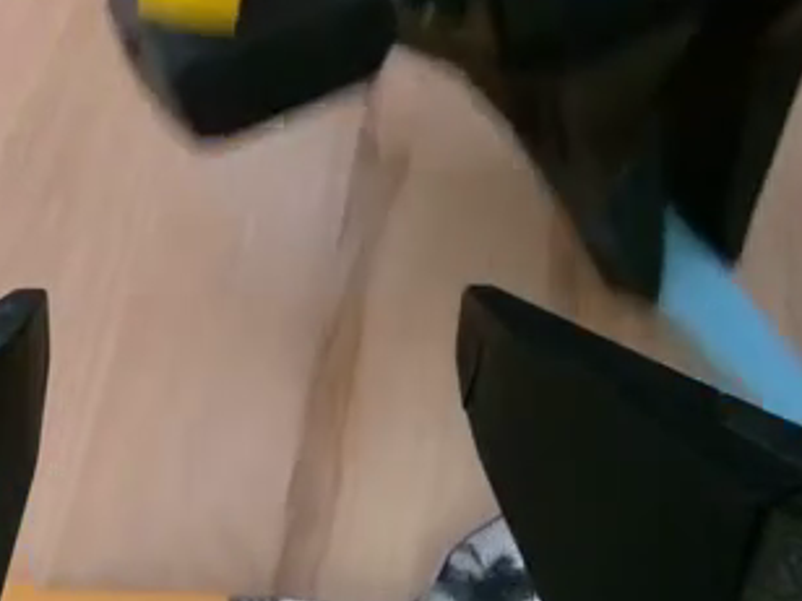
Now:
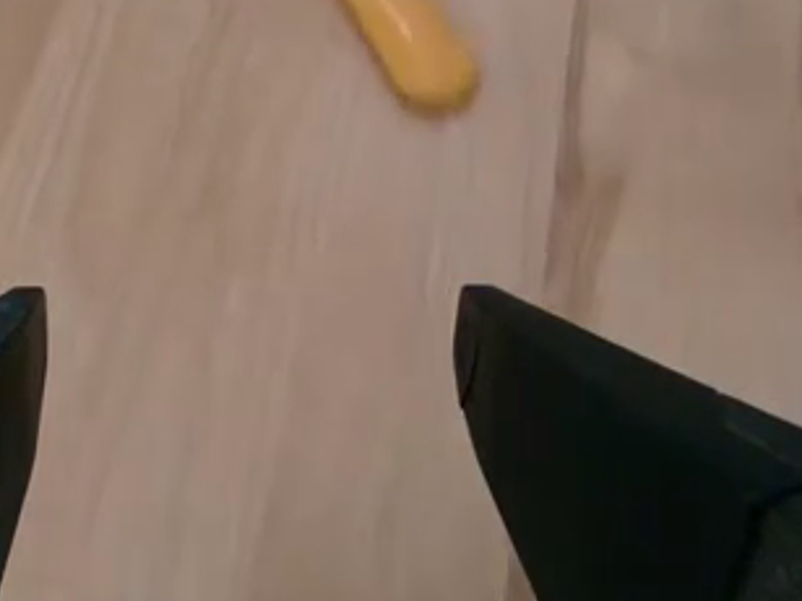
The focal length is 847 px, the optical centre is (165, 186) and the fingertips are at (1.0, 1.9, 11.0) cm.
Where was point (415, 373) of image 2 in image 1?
[222, 334]
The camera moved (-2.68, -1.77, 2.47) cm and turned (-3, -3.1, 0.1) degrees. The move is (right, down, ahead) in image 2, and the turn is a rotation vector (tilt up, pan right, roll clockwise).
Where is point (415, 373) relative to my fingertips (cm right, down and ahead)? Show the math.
Same point in image 1: (222, 334)
Lens distortion: small
With the camera's turn undone = (222, 334) rotated by (3, 3.1, -0.1) degrees = (268, 289)
Shift in x = 268 − 415 = -147 px
Pixels from centre = 268 − 165 = 103 px
Depth = (focal length × move right − pixels from centre × move ahead) ÷ shift = (847 × (-2.68) − 103 × 2.47) ÷ (-147) = (-2269.96 − 254.41) ÷ (-147) = -2524.37 ÷ (-147) = 17.2 cm
Right of the camera = (x − centre x) × depth ÷ focal length = (415 − 165) × 17.2 ÷ 847 = 5.1 cm
Down from the camera = (y − centre y) × depth ÷ focal length = (373 − 186) × 17.2 ÷ 847 = 3.8 cm
From the fingertips = (right, down, depth) − fingertips = (5.1, 3.8, 17.2) − (1.0, 1.9, 11.0) = (4.1, 1.9, 6.2) cm
Would closing now pinch that exact spot? no
